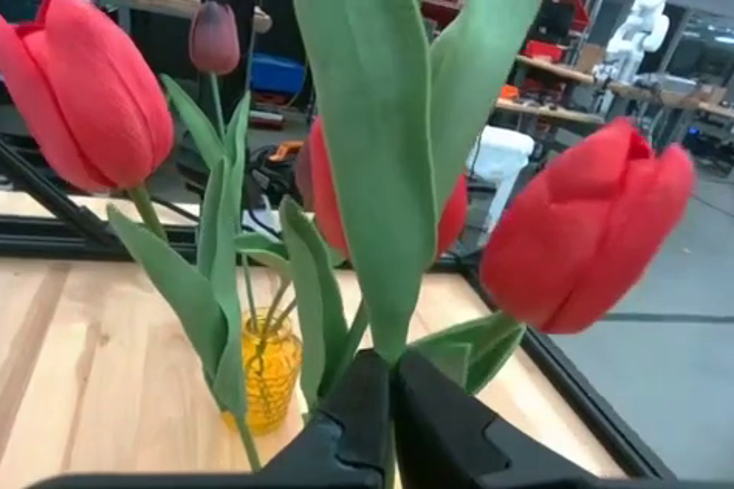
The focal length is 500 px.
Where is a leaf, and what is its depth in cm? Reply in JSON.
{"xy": [363, 33], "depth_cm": 8.2}
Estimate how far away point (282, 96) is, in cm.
405.1
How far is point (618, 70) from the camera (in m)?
3.21
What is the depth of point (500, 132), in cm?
291.5
